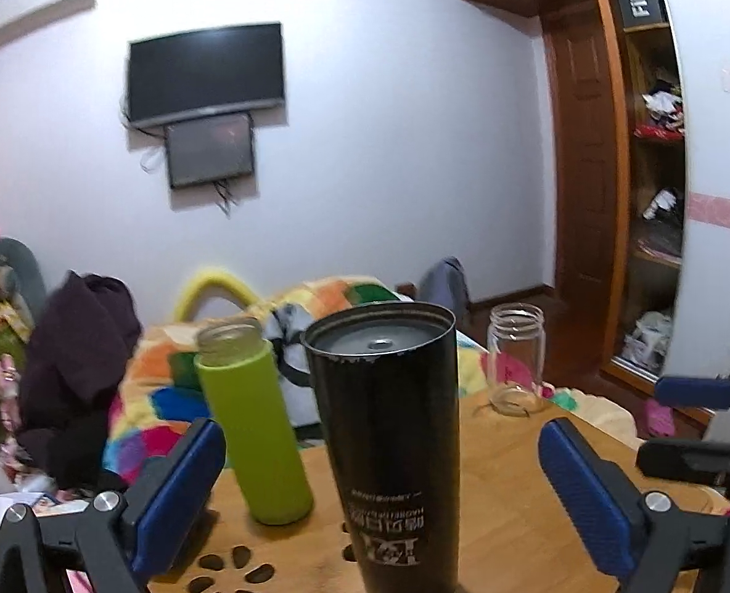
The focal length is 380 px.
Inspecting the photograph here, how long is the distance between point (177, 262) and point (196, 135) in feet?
1.93

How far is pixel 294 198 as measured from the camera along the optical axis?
1761 mm

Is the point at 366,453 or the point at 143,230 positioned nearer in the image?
the point at 366,453

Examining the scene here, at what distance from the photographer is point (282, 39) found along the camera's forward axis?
4.797 ft

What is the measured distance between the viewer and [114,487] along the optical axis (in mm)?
430

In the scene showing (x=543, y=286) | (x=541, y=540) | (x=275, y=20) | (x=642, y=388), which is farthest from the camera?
(x=543, y=286)

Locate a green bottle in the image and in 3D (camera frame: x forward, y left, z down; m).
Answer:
(254, 427), at (0.269, 0.085, 0.099)

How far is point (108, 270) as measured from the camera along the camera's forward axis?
1.49 metres

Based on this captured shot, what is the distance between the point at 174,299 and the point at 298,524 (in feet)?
5.32

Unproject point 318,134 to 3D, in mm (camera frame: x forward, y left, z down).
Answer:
(1717, 231, -790)

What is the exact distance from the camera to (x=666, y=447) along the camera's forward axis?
106mm

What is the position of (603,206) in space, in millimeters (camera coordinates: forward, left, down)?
(1934, -1446, -570)

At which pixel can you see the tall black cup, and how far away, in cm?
(393, 458), 13.8 cm

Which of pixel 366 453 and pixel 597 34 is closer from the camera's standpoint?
pixel 366 453

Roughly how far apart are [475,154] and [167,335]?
1909 mm

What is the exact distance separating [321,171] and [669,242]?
5.356 feet

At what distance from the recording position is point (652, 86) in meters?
1.14

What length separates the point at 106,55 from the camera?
3.921ft

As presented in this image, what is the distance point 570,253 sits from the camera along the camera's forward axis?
2292 millimetres
